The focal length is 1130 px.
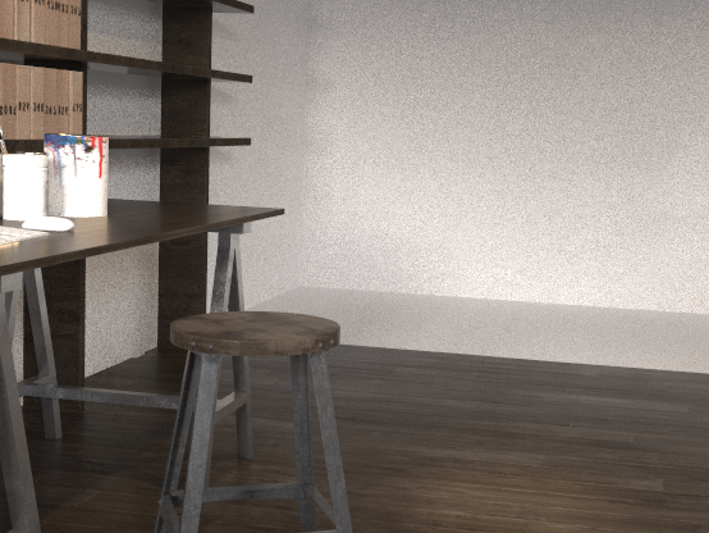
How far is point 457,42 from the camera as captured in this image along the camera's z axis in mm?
5922

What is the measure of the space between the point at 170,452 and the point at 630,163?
4.04m

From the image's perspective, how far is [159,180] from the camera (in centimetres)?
441

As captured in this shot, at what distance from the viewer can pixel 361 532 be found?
252cm

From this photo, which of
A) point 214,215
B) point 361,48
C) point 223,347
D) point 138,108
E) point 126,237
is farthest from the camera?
point 361,48

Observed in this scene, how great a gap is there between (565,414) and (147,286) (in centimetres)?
170

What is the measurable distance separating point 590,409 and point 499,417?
0.34 metres

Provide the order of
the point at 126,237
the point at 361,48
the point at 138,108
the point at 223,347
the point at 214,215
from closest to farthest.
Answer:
the point at 223,347, the point at 126,237, the point at 214,215, the point at 138,108, the point at 361,48

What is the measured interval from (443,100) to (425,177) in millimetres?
418

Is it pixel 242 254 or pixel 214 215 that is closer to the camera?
pixel 214 215

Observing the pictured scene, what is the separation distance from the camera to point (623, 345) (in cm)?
483

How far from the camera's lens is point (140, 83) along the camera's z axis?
13.8ft

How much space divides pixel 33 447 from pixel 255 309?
2.41 metres

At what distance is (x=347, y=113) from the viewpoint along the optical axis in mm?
6113

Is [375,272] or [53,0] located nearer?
[53,0]

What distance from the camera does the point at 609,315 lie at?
5.60 meters

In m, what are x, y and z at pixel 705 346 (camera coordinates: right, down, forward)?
(1.53, 0.35, 4.86)

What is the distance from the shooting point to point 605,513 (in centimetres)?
268

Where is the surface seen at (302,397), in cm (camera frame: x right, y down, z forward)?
(-10, 27, 232)

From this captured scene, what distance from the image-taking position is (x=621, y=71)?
5723 mm

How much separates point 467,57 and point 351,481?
3497mm

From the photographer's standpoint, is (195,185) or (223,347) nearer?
(223,347)

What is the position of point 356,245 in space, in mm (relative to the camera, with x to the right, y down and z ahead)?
(13, -115, 6187)
